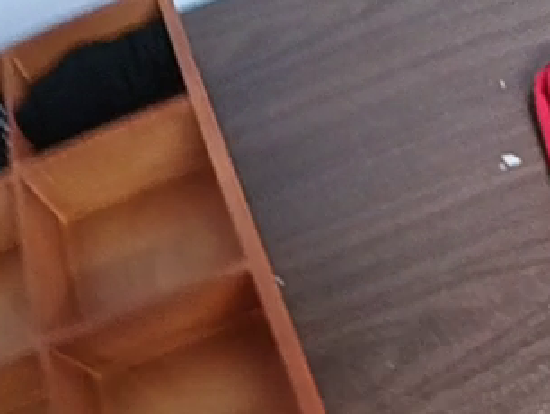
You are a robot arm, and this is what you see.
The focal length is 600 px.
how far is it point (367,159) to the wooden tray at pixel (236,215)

8.8 centimeters

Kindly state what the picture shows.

The picture shows a compartmented, orange-brown organiser holding a dark item, beside a partly visible red object on a brown wood-grain surface.

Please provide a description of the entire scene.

An orange-brown organiser divided into compartments occupies the left side of the view, with a dark, fabric-like item in one of its upper compartments. To its right is a brown surface with a wood-grain pattern, on which a few small white fragments lie. Part of a red object is visible at the right edge.

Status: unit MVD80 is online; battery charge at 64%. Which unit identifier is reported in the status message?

MVD80

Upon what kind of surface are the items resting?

The items are resting on a brown surface with a wood-grain pattern.

